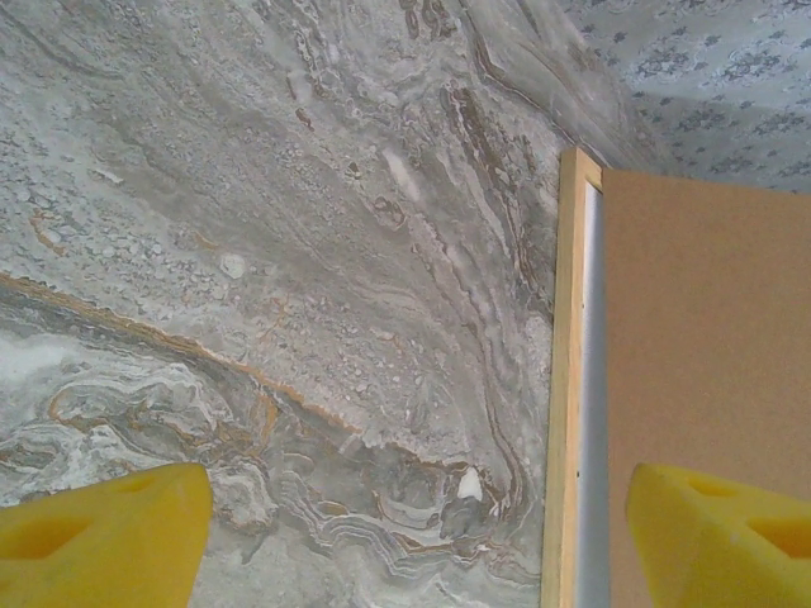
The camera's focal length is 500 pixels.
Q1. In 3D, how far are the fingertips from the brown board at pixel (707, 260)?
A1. Approximately 15.6 in

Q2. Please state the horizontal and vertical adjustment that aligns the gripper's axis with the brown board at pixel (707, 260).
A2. Right: 9.3 in, down: 2.7 in

